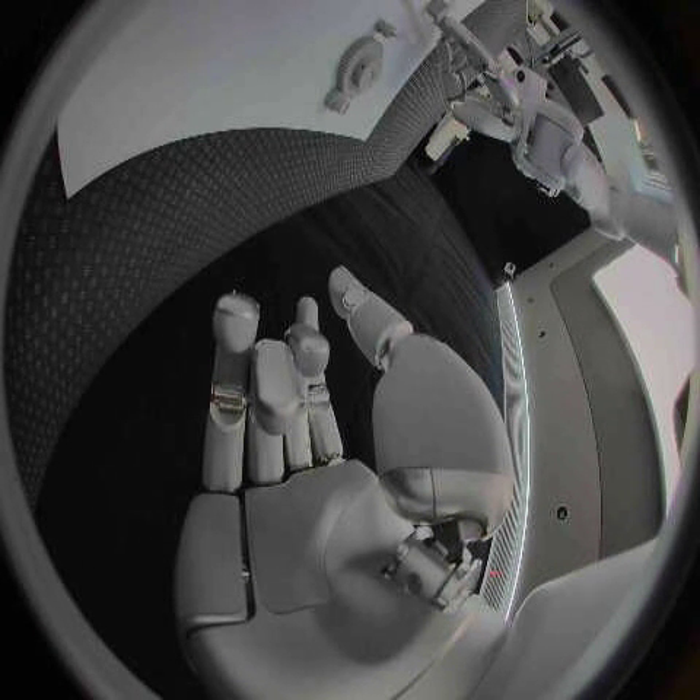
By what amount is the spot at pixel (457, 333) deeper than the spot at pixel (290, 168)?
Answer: 3.9ft more distance.
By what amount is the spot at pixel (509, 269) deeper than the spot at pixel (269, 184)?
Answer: 6.5ft more distance.
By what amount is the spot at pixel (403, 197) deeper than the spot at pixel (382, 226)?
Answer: 0.9ft more distance.
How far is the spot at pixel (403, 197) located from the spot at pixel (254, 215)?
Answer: roughly 5.8ft
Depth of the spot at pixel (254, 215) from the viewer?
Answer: The depth is 0.7ft.
